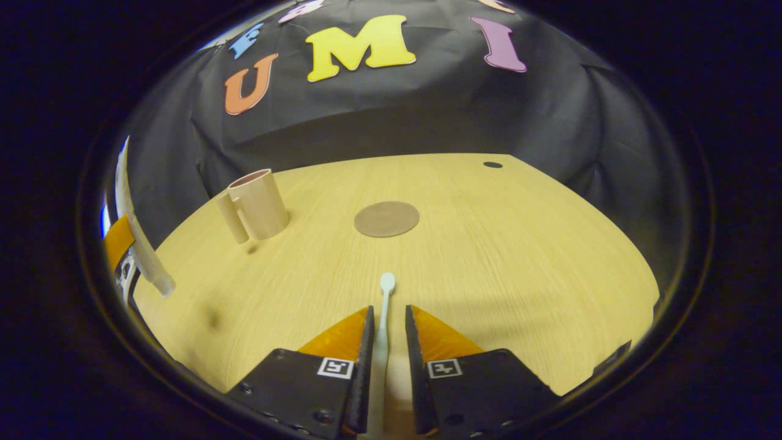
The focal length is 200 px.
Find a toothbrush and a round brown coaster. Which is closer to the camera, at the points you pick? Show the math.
Toothbrush: pixel (387, 280), depth ≈ 16.2 cm
Round brown coaster: pixel (387, 219), depth ≈ 26.0 cm
Comparison: 16.2 < 26.0
Closer to the camera: toothbrush
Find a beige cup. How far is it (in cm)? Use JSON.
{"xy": [251, 205], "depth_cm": 20.0}
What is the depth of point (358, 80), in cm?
41.2
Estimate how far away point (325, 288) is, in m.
0.164
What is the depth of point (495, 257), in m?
0.177
